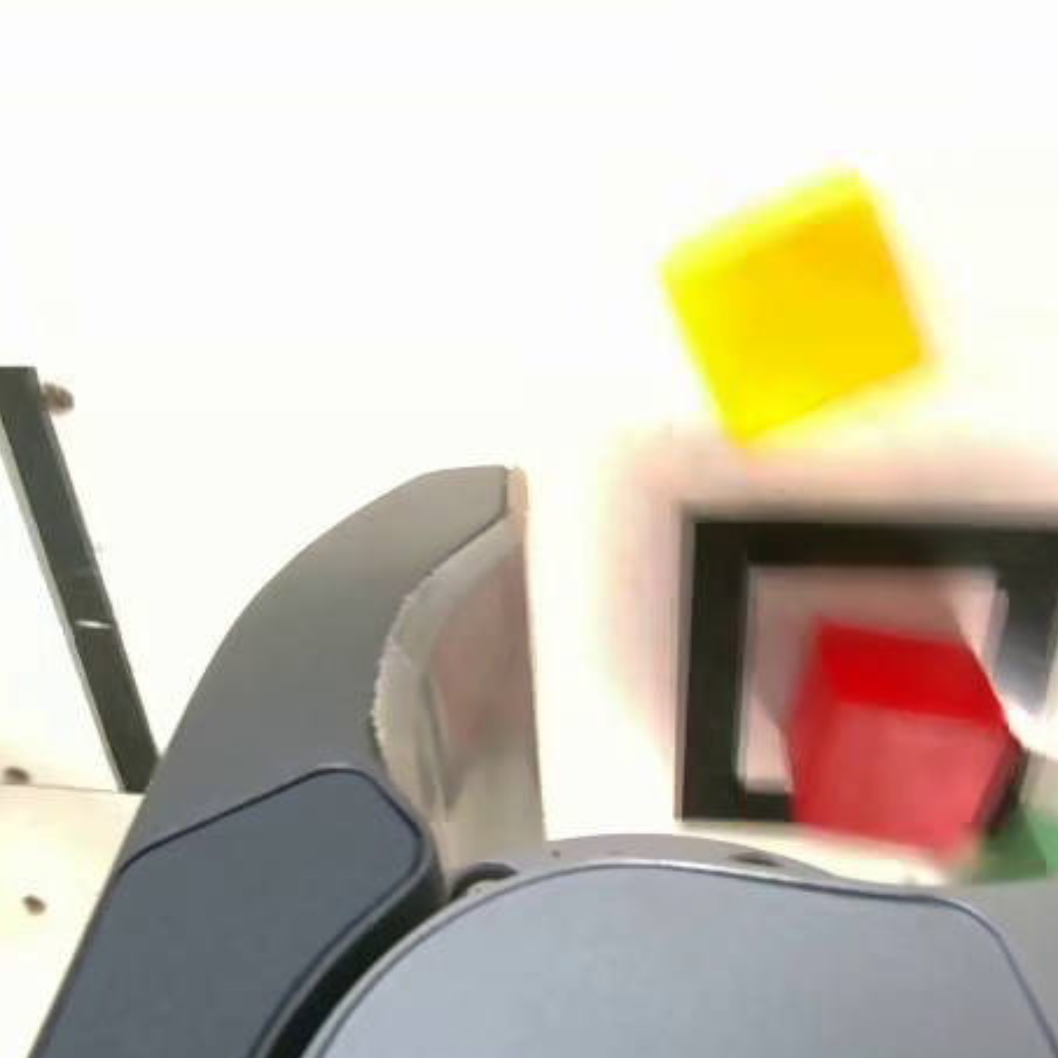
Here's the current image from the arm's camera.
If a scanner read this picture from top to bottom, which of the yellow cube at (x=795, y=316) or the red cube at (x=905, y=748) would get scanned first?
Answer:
the yellow cube
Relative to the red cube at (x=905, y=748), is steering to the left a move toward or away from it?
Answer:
away from
